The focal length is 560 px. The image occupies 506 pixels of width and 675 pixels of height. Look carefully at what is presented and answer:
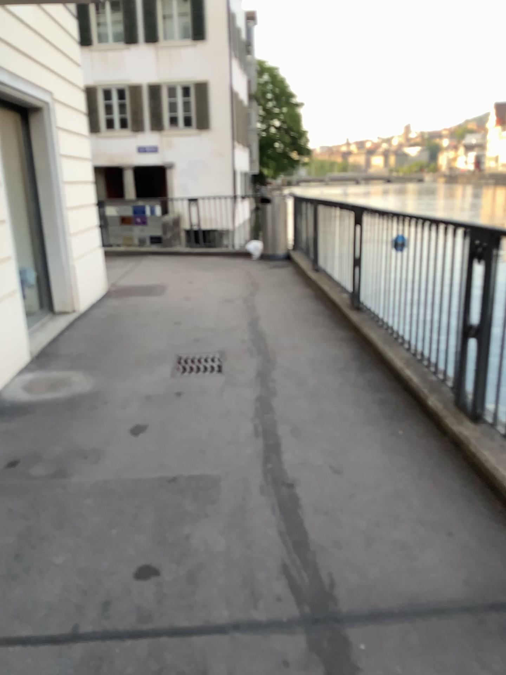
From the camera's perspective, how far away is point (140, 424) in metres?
3.33

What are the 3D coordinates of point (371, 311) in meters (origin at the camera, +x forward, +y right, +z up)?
(4.88, 1.03, 0.21)

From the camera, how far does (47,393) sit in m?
3.85

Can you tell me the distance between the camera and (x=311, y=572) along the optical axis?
2037mm

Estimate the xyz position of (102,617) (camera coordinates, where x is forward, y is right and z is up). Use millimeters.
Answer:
(1848, -503, -935)

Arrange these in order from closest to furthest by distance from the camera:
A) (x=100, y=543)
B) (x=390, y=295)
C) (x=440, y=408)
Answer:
(x=100, y=543)
(x=440, y=408)
(x=390, y=295)

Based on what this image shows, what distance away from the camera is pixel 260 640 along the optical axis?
5.72ft

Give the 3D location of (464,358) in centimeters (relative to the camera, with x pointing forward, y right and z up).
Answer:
(303, 114, -13)

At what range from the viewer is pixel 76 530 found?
231cm

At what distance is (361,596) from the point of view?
191 centimetres

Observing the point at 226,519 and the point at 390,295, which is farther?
the point at 390,295

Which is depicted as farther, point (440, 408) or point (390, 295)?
point (390, 295)

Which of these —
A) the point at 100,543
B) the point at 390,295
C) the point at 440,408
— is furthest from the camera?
the point at 390,295

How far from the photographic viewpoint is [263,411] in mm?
3447

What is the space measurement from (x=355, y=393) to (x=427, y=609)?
1.93 meters

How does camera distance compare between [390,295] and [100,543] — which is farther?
[390,295]

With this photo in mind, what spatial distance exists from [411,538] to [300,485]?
1.90 ft

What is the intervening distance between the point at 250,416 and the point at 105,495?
108 centimetres

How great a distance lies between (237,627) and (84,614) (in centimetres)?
52

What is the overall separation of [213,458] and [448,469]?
45.9 inches

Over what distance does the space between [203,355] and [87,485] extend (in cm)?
207

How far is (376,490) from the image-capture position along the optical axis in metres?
2.54

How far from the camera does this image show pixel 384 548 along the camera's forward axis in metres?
2.14
